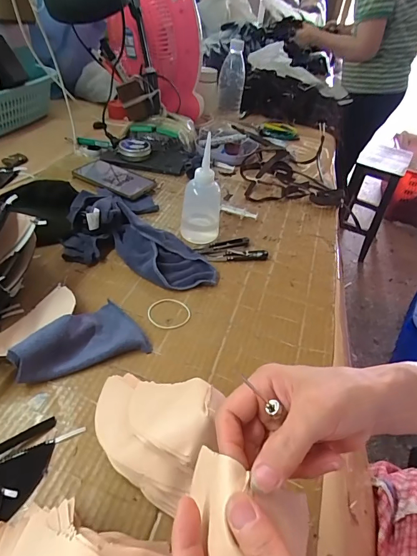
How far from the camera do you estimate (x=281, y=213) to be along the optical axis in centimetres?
71.4

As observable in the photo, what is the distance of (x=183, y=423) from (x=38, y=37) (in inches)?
37.81

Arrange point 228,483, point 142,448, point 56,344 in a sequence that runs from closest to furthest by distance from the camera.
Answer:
point 228,483 < point 142,448 < point 56,344

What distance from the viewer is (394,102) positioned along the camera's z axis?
5.085 ft

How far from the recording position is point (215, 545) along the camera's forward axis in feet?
0.662

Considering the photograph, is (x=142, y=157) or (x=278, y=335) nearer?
(x=278, y=335)

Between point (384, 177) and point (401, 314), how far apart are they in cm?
65.2

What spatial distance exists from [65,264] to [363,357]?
135.5cm

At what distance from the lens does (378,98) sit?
151.9cm

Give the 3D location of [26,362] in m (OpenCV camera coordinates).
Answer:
(-0.191, 0.088, 0.386)

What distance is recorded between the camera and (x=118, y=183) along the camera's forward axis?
2.390ft

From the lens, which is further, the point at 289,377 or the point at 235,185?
the point at 235,185

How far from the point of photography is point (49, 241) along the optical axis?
0.578 meters

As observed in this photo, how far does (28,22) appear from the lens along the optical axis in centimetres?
81.4

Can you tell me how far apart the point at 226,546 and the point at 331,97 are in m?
1.358

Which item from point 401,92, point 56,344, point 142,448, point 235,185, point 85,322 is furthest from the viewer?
point 401,92

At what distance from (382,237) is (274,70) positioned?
131.0 centimetres

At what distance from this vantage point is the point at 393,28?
1.350m

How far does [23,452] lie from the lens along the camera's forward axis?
1.130 feet

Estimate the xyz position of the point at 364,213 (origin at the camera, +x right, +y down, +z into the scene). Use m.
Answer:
(1.016, -0.420, 2.388)

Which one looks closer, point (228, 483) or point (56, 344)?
point (228, 483)

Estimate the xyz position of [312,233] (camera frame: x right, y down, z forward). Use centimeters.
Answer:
(18.9, -8.1, 66.9)

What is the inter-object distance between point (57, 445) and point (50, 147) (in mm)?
726
